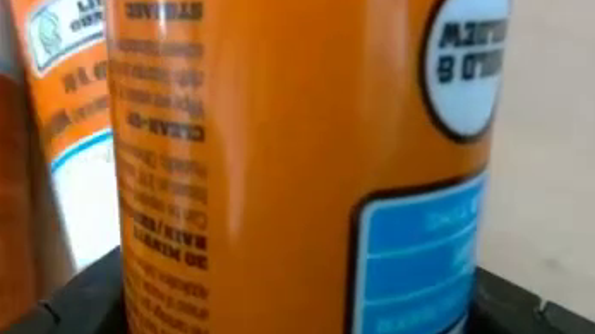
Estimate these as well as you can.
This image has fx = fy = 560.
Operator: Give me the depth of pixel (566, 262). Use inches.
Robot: approx. 5.6 inches
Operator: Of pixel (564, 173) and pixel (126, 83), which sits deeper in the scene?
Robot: pixel (564, 173)
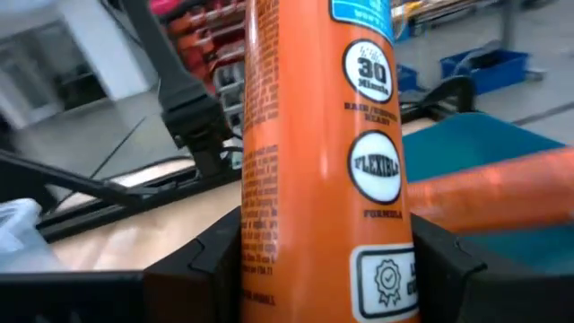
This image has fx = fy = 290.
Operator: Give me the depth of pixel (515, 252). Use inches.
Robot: approx. 9.1 inches
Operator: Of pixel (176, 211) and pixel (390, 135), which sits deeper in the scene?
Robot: pixel (176, 211)
